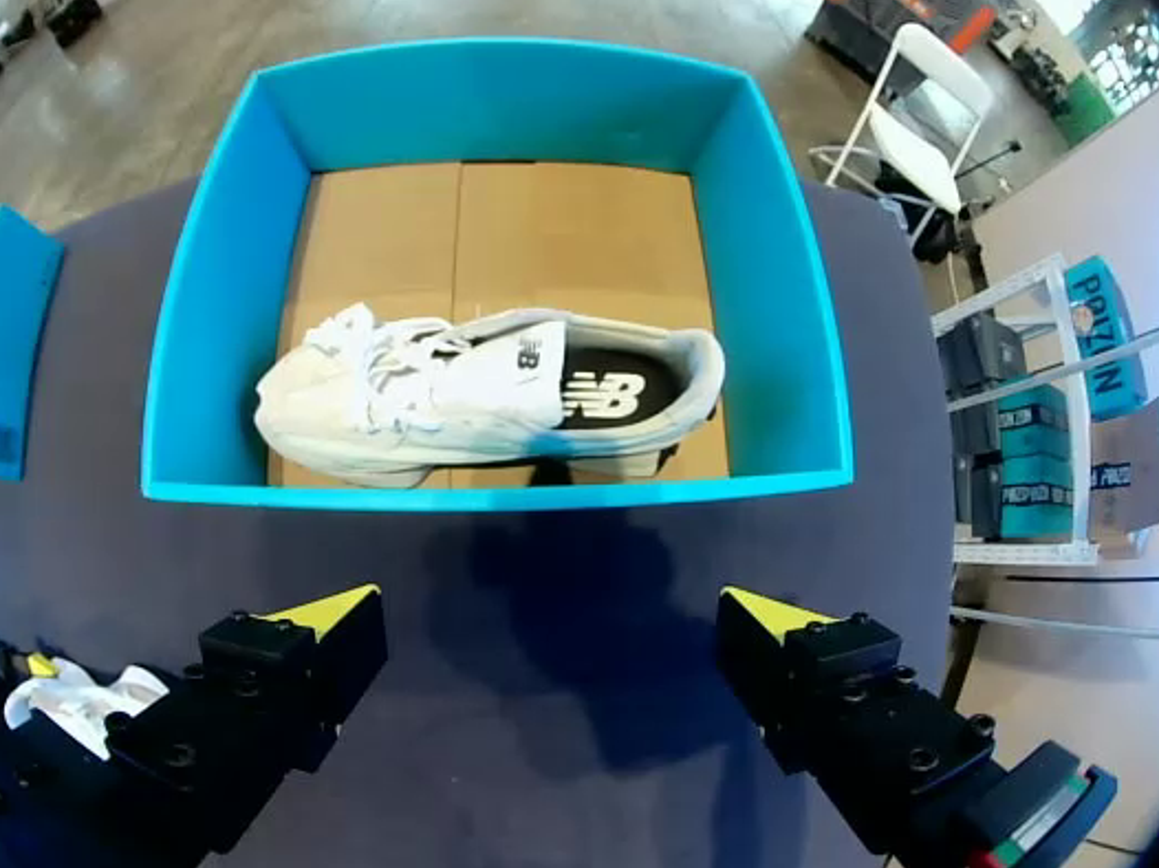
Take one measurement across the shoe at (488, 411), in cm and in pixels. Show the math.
True span ≈ 7.6 cm
Opposite edges: (487, 464), (490, 319)
Span in pixels = √((490 - 487)² + (464 - 319)²) = 145 px
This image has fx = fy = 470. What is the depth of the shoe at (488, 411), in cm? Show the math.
Distance from the camera = focal length × true span / span in pixels = 470 × 7.6 / 145 = 24.6 cm
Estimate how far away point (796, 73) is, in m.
1.543
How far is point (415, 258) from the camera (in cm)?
34.0
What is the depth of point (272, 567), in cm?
29.7
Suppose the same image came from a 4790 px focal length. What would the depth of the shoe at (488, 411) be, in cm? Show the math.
Distance from the camera = focal length × true span / span in pixels = 4790 × 7.6 / 145 = 251.1 cm
